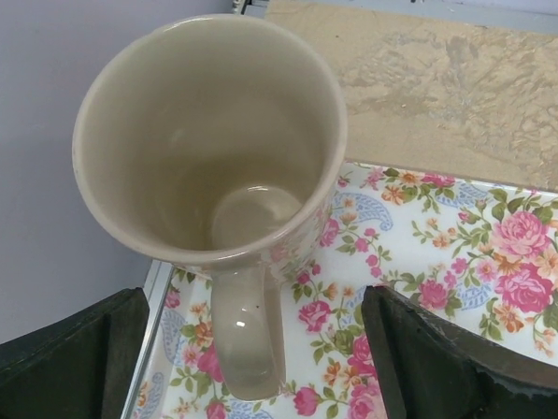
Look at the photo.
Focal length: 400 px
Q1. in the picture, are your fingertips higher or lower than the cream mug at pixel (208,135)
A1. lower

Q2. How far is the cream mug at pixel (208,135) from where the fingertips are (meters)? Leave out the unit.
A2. 0.083

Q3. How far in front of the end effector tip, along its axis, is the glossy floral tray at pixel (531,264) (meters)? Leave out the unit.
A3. 0.066

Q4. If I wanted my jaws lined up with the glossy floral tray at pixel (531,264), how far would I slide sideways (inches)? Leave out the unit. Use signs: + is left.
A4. -6.4

